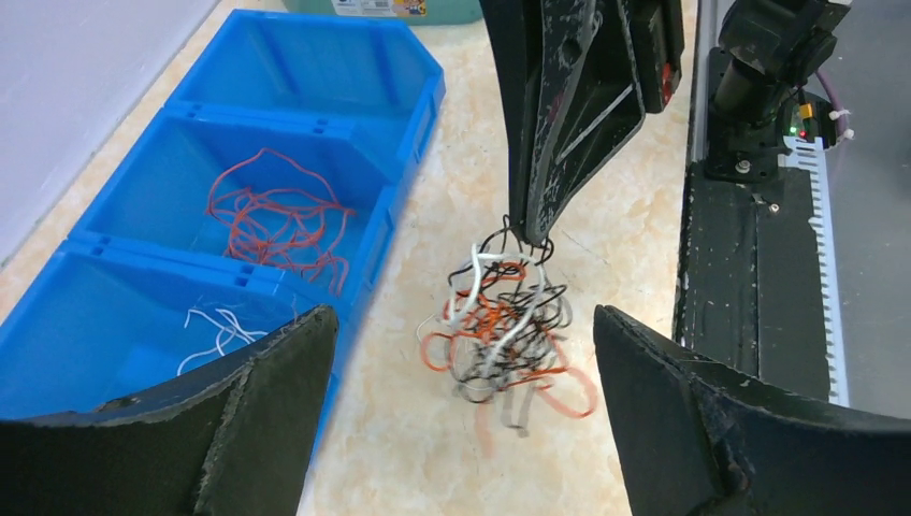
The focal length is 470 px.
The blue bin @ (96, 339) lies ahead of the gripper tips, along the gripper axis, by 125 mm.
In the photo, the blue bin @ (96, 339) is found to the left of the gripper.
